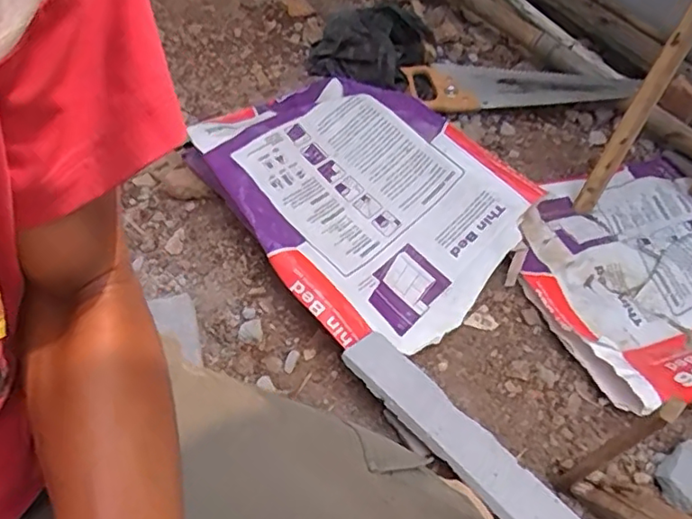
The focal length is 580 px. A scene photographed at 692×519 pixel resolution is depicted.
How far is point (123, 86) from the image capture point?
0.856 ft

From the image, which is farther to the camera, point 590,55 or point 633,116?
point 590,55

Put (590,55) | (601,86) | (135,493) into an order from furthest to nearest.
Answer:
(590,55) > (601,86) > (135,493)

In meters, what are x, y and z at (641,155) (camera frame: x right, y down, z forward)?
(0.547, -0.192, 1.073)

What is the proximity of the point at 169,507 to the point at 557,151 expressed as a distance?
97.2cm

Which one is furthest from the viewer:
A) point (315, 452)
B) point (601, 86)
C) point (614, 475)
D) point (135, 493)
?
point (601, 86)

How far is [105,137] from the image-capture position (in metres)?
0.271

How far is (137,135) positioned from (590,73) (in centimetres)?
104.4

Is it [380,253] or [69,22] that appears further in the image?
[380,253]

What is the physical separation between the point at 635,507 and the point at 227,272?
632mm

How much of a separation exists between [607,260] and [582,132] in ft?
0.960

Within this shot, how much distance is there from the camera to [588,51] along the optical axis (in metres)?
1.187

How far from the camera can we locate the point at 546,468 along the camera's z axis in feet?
2.534

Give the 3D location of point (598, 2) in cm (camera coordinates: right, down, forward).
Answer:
(52.9, -53.8, 121.5)

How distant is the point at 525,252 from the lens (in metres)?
0.902

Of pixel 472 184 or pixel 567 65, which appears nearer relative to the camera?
pixel 472 184

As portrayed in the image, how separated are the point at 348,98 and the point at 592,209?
1.512 feet

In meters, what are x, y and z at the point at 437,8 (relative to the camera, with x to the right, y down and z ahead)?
(0.205, -0.562, 1.304)

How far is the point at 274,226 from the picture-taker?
0.864 meters

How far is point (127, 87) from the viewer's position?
26.1cm

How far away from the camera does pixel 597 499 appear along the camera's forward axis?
0.718 metres

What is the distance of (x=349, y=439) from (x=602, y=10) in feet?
3.632

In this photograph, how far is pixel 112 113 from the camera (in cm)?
26.7
